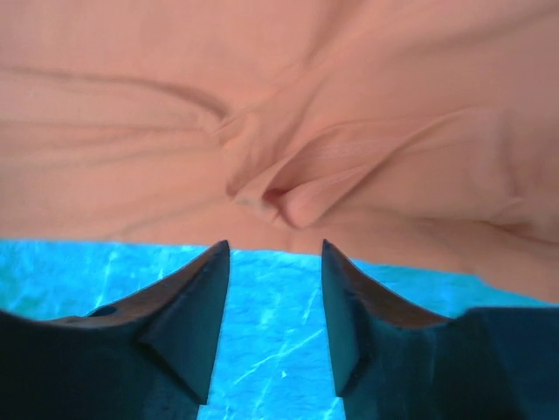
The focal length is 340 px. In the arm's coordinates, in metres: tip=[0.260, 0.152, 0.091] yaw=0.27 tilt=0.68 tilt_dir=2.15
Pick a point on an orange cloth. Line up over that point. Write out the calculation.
Orange cloth: at (387, 129)
Spot straight below the gripper: (304, 214)
Gap right in the image ≈ 0.046 m
Gap up in the image ≈ 0.051 m
Image right, in the arm's axes = (cos(yaw), sin(yaw)) = (cos(0.27), sin(0.27)) = (0.964, 0.267)
Image up, in the arm's axes = (-sin(yaw), cos(yaw)) = (-0.267, 0.964)
Move = gap right × image right + gap up × image up = 0.046 × (0.964, 0.267) + 0.051 × (-0.267, 0.964) = (0.031, 0.061) m
New position = tip + move = (0.260, 0.152) + (0.031, 0.061) = (0.291, 0.213) m
Length of the move = √(0.031² + 0.061²) = 0.068 m
Lined up before the move (within 0.02 m)? 0.068 ≥ 0.02, so no
